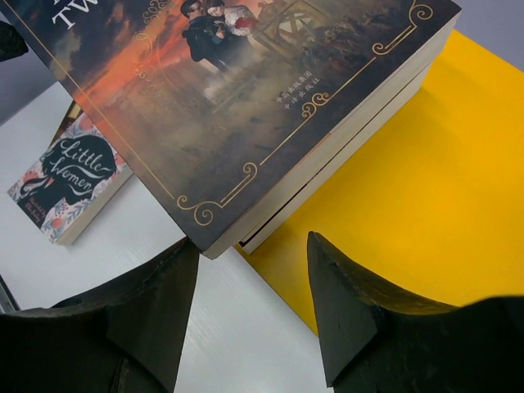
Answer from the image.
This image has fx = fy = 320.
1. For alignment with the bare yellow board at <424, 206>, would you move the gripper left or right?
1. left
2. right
2. right
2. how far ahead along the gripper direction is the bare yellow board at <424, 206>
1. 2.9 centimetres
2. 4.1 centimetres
1. 2.9 centimetres
